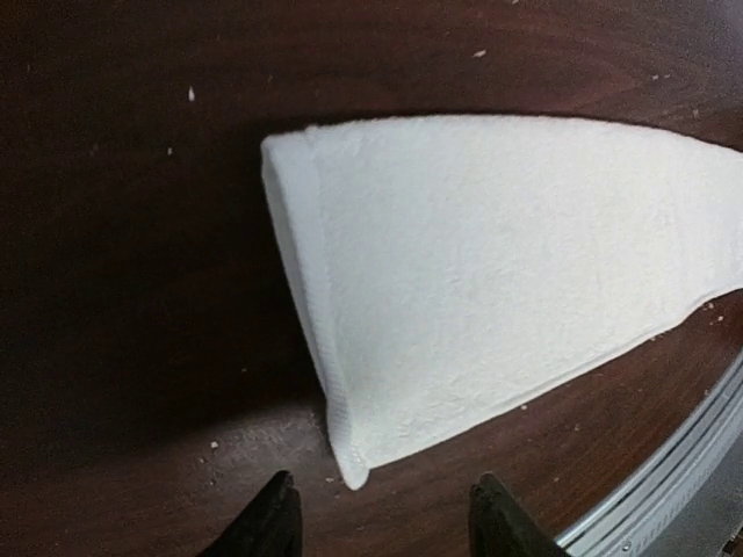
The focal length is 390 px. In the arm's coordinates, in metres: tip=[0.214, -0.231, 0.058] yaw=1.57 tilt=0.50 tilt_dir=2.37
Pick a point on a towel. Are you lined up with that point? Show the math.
Towel: at (476, 260)
Where the gripper would land: (339, 423)
Error right in the picture ≈ 0.058 m
Error up in the picture ≈ 0.061 m
Picture right, in the arm's axes = (cos(yaw), sin(yaw)) = (cos(1.57), sin(1.57)) = (0.001, 1.000)
Picture up, in the arm's axes = (-sin(yaw), cos(yaw)) = (-1.000, 0.001)
Move = error right · picture right + error up · picture up = 0.058 · (0.001, 1.000) + 0.061 · (-1.000, 0.001) = (-0.061, 0.058) m
New position = tip + move = (0.214, -0.231) + (-0.061, 0.058) = (0.153, -0.173) m
Distance to move = √((-0.061)² + 0.058²) = 0.084 m
Lined up (within 0.02 m)? 0.084 ≥ 0.02, so no
